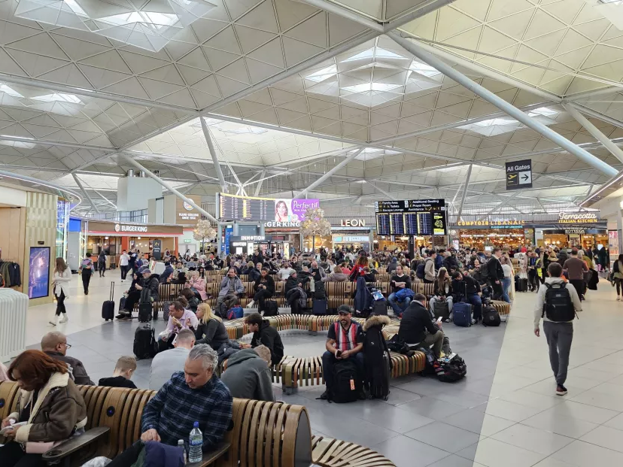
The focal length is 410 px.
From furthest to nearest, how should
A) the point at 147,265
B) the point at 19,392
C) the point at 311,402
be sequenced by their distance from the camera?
the point at 147,265, the point at 311,402, the point at 19,392

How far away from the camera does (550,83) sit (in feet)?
52.2

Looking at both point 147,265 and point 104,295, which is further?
point 147,265

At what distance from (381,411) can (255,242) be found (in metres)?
25.1

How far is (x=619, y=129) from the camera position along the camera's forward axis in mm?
22482

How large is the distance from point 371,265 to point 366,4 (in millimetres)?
9672

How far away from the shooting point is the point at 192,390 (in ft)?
9.08

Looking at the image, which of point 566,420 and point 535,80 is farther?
point 535,80

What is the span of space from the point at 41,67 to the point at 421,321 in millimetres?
15610

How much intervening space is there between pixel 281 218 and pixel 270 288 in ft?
64.1

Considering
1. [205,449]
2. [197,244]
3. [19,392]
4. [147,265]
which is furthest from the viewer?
[197,244]

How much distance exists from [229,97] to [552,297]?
15154mm

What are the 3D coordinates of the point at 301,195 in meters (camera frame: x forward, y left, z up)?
(32.79, 0.81, 3.08)

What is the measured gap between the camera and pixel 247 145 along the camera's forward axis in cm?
2957

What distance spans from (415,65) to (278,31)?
22.2ft

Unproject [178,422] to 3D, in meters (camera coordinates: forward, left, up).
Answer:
(2.72, 0.88, -1.25)

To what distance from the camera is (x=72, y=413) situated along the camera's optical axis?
2637mm

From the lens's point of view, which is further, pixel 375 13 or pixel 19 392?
pixel 375 13

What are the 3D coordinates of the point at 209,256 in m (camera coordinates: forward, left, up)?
(27.69, 6.90, -1.53)

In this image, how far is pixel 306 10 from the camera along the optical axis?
12.0 m

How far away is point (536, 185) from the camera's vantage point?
44318mm

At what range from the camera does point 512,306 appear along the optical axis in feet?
41.1

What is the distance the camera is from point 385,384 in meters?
5.10
